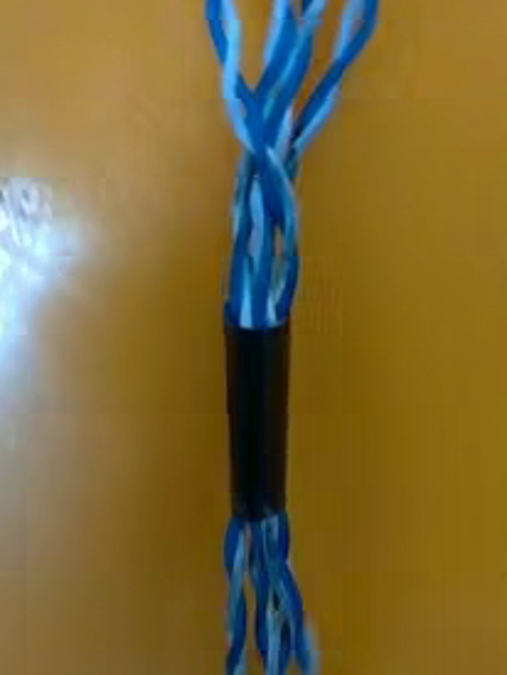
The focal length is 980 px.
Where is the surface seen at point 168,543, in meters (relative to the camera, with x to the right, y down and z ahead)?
(-0.009, 0.022, 0.108)

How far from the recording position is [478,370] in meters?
0.096

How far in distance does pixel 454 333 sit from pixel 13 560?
0.055m

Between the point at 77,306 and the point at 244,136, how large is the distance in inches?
0.97

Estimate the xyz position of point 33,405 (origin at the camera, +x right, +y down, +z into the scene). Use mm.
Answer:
(-23, 7, 104)

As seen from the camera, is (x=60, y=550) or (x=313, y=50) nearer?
(x=313, y=50)

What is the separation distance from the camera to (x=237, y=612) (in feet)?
0.361

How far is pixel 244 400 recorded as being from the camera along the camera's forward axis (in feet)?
0.322

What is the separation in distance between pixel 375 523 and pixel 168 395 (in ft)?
0.084

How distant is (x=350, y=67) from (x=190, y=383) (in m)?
0.036

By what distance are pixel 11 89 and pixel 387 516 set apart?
5.7 centimetres

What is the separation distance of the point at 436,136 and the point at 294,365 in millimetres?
27

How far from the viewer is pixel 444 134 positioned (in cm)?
8.8

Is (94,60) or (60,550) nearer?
(94,60)

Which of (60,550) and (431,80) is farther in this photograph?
(60,550)

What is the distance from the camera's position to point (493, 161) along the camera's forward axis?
0.088m

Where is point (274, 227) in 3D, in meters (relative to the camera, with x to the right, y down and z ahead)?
(0.002, -0.011, 0.093)

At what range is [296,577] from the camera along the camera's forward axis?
0.108 m

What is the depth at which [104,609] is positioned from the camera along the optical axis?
0.113 m

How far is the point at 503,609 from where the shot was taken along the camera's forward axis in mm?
107

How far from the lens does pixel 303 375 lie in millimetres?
99
